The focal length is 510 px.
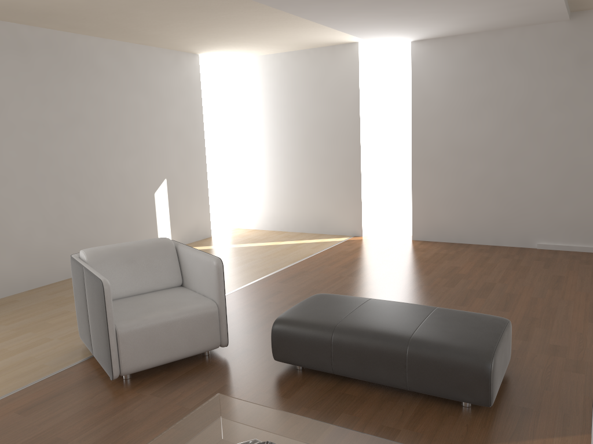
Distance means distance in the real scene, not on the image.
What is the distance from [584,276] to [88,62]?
18.1 feet

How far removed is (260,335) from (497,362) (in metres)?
1.72

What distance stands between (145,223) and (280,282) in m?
2.30

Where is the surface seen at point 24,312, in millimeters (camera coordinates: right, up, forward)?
(-2364, -788, 4465)

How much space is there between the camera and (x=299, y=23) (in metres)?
5.44

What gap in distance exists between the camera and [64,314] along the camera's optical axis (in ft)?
14.3

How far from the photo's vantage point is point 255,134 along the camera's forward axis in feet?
25.4

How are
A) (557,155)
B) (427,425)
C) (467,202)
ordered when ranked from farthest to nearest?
(467,202) → (557,155) → (427,425)

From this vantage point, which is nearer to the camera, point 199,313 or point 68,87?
point 199,313

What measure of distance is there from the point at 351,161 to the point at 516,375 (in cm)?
443

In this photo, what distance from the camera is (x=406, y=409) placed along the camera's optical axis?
2650 mm

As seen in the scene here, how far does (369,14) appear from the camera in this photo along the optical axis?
15.7 ft

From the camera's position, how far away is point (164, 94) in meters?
6.62

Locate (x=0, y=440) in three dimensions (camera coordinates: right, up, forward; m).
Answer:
(-1.46, -1.08, 2.53)

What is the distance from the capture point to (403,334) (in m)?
2.76

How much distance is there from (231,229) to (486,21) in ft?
15.2

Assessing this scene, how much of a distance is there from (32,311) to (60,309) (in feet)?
0.76

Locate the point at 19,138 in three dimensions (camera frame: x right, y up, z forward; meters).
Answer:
(-2.69, 0.81, 5.00)

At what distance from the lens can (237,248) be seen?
21.9 ft

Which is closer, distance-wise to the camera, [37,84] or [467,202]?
[37,84]

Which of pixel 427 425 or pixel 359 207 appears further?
pixel 359 207

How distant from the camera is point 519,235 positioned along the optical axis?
6084 millimetres

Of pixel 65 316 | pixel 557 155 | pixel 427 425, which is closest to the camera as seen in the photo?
pixel 427 425
